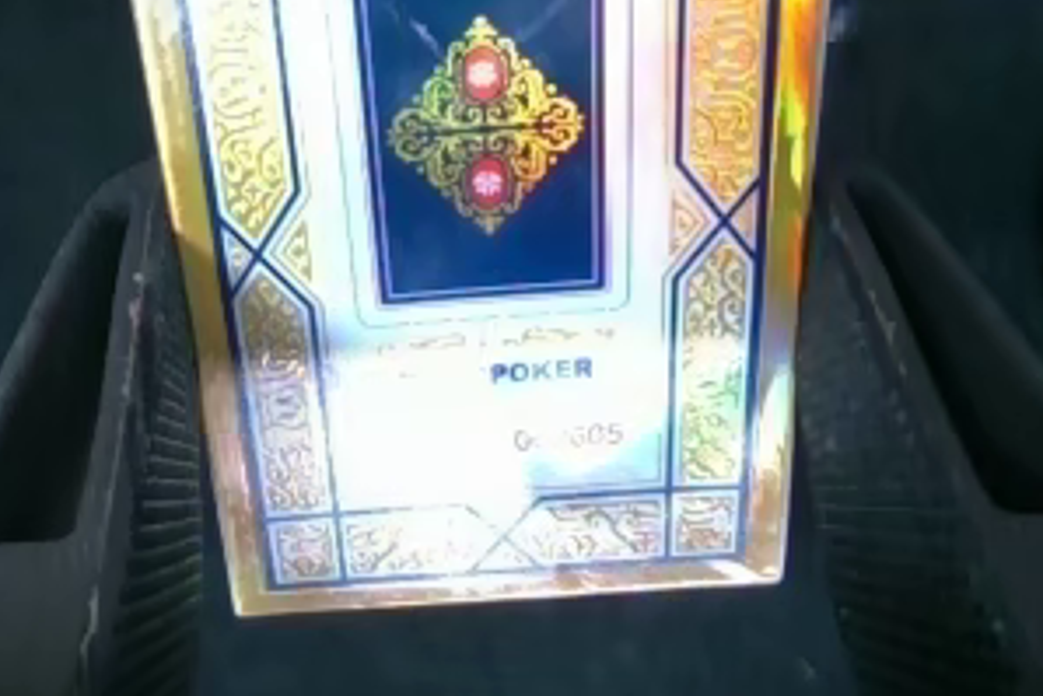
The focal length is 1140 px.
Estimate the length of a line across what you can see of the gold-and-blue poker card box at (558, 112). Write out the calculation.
Physical size ≈ 5.4 cm
Edges: (157, 139), (814, 95)
Size in the image = √((814 - 157)² + (139 - 95)²) = 658 px
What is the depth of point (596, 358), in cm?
10.3
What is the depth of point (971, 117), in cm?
18.8
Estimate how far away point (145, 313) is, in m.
0.091
